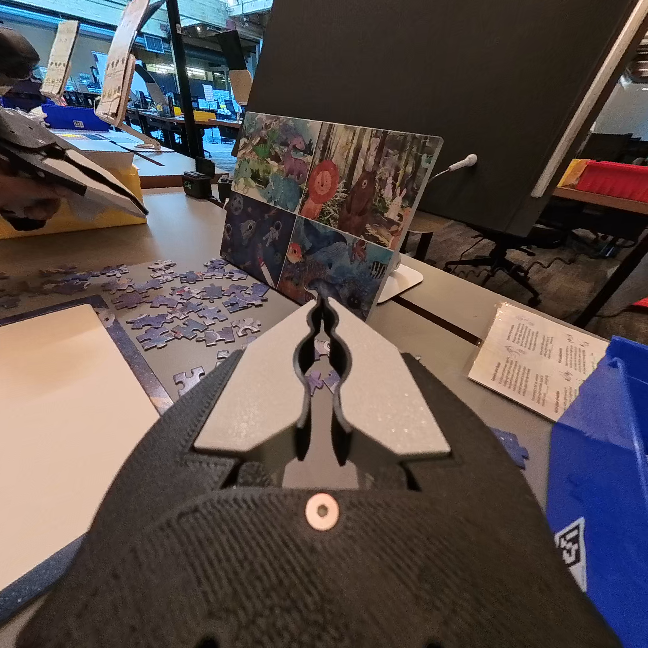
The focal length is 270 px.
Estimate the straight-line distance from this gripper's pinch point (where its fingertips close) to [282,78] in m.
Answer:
0.43

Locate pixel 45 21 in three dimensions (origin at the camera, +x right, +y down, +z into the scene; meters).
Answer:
(-4.399, -4.784, 4.298)

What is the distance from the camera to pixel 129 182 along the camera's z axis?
503mm

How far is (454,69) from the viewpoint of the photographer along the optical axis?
0.27 metres

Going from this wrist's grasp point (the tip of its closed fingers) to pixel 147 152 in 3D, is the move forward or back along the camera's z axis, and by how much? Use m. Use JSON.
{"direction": "forward", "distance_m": 0.958}

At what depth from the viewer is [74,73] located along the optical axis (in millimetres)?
4692

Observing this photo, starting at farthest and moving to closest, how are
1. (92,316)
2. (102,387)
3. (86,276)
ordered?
(86,276), (92,316), (102,387)

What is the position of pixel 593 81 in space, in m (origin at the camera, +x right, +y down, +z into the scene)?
(0.218, -0.196, 0.220)

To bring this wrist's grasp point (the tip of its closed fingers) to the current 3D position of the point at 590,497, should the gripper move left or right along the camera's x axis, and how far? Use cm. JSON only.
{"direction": "right", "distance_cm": 15.0}

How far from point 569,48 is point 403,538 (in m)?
0.37

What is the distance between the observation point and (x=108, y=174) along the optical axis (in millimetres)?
356

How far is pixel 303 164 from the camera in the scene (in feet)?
1.15

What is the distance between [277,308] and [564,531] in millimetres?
328

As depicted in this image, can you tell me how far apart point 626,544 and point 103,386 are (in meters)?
0.36

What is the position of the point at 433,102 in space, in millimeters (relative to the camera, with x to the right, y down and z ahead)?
(115, -233, 286)

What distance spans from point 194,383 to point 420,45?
0.42 m

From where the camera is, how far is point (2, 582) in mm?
145

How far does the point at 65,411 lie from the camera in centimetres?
22.4

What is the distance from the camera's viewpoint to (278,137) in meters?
0.37

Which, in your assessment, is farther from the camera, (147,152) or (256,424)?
(147,152)

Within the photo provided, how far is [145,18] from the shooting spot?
933mm

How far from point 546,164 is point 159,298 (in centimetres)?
44.9

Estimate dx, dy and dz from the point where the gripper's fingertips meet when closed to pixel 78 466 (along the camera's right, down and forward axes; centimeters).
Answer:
(-17.4, 11.5, 4.0)

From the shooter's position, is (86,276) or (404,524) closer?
(404,524)

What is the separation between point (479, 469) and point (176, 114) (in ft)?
18.06

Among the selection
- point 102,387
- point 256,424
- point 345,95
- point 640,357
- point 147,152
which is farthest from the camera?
point 147,152

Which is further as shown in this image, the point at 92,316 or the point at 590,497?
the point at 92,316
